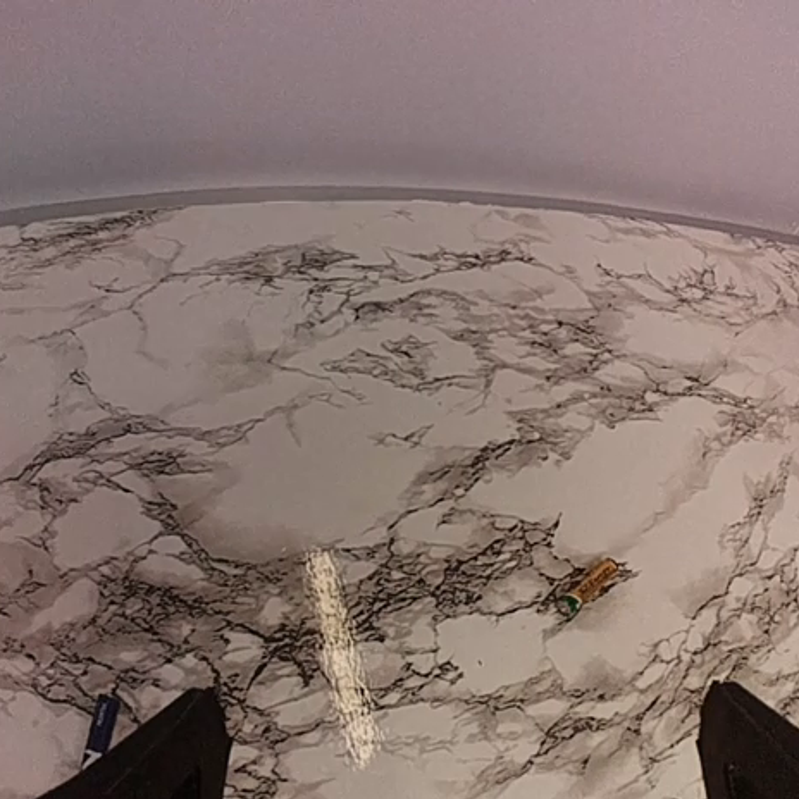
Fingertips to the battery near (x=589, y=586), what's the distance in centimeters?
Answer: 22.2 centimeters
